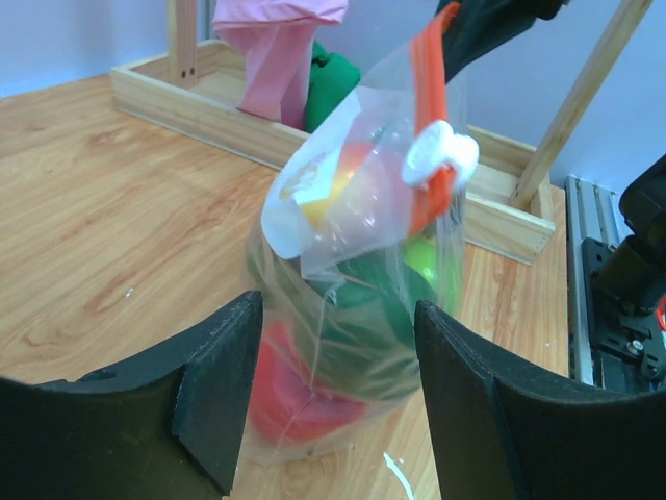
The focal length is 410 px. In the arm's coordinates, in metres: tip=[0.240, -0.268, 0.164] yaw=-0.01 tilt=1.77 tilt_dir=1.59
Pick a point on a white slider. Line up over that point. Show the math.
White slider: pixel (442, 156)
Going straight down, the gripper lands at: (337, 304)
Error right in the picture ≈ 0.010 m
Error up in the picture ≈ -0.026 m (as if seen from straight overhead; perspective puts the point's pixel above the landing spot)
Picture right, in the arm's axes = (cos(yaw), sin(yaw)) = (cos(-0.01), sin(-0.01)) = (1.000, -0.010)
Picture up, in the arm's axes = (-sin(yaw), cos(yaw)) = (0.010, 1.000)
Move = error right · picture right + error up · picture up = 0.010 · (1.000, -0.010) + (-0.026) · (0.010, 1.000) = (0.010, -0.026) m
Target = tip + move = (0.240, -0.268) + (0.010, -0.026) = (0.250, -0.294) m
Distance to move = √(0.010² + (-0.026)²) = 0.028 m
Already lined up (within 0.02 m)? 0.028 ≥ 0.02, so no
